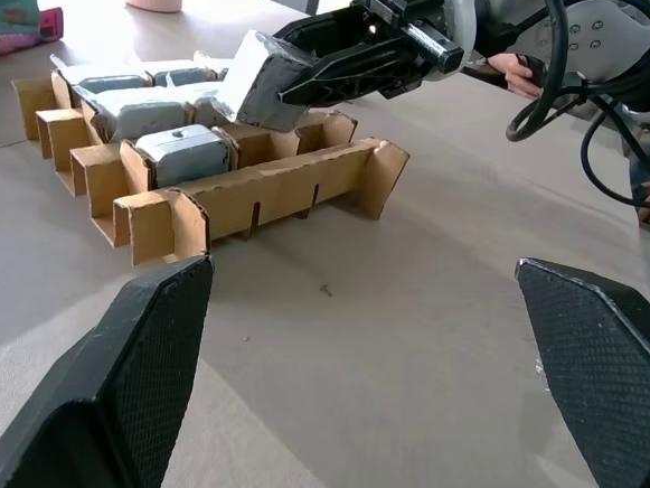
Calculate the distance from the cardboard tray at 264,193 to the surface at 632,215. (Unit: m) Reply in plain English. They're about 0.372 metres apart.
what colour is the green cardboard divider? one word Brown
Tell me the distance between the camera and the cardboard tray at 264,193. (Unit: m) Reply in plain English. About 0.236 metres from the camera.
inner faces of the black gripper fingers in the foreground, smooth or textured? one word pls Textured
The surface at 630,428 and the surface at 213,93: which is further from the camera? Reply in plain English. The farther one is the surface at 213,93.
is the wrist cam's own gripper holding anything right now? No, there's nothing between its fingers.
